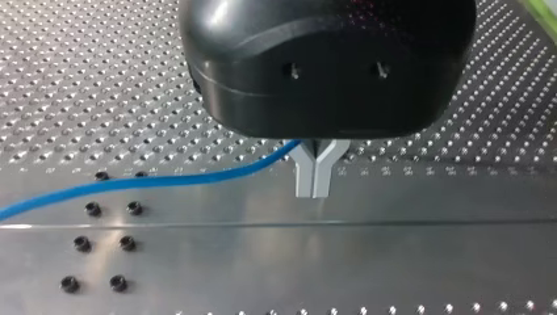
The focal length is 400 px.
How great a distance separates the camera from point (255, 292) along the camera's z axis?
0.877 feet

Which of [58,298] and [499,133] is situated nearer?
[58,298]

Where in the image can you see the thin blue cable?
(164, 183)

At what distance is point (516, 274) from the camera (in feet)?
0.96

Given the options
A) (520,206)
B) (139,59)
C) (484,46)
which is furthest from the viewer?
(484,46)

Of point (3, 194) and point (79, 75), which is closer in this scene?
point (3, 194)

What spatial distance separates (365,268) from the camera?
0.29 m

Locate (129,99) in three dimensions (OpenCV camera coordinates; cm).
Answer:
(-14.9, -6.9, 38.8)

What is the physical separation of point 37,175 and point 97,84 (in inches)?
4.85

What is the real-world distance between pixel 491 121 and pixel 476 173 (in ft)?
0.28

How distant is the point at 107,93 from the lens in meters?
0.39

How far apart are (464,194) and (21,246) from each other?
343 millimetres

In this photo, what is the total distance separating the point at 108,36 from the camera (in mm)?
460

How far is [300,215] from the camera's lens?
0.31 meters

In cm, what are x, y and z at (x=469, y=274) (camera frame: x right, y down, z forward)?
(13.5, 7.6, 29.0)

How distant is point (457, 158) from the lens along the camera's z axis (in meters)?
0.37

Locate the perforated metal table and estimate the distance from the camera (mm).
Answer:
(97,85), 401 mm

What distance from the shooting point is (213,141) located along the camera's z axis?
0.36 meters

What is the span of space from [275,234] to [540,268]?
20.0 cm
